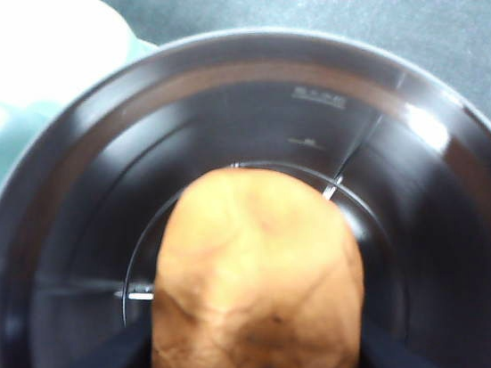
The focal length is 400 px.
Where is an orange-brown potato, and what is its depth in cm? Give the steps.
Location: (259, 294)
Edges: (155, 298), (363, 298)
Size in the image = 363 - 155 = 208 px
Real size: about 4.2 cm
Depth = focal length * real size / size in the image = 400 * 4.2 / 208 = 8.1 cm
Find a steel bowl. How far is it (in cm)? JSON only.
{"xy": [36, 177], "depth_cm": 10.7}
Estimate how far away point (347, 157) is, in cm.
13.4
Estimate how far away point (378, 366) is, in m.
0.08
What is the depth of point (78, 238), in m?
0.12
